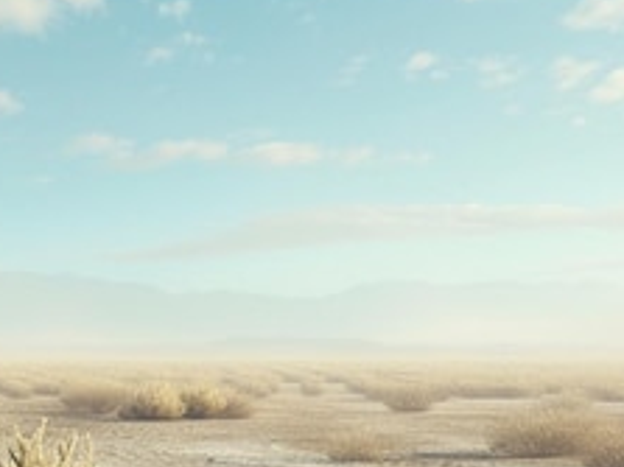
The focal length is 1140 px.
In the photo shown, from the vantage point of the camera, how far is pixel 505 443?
61.2 ft

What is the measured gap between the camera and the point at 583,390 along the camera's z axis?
4495 centimetres

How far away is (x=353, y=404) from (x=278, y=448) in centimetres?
1550

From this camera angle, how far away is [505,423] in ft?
64.1

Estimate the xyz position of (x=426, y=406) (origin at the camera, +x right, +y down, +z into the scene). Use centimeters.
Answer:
(292, 458, 3096)

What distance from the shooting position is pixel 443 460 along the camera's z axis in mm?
17410

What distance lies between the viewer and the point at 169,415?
24329 millimetres

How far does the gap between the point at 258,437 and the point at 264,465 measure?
463cm

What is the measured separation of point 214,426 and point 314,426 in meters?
2.06

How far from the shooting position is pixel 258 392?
39010 mm

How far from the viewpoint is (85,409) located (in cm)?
2703

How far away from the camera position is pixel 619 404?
37.3 m

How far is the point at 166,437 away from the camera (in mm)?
20206

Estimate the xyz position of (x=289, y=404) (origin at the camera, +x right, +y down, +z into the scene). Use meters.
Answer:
(-0.69, 4.85, 32.67)

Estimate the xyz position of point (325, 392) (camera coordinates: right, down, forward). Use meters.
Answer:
(0.41, 5.70, 41.27)
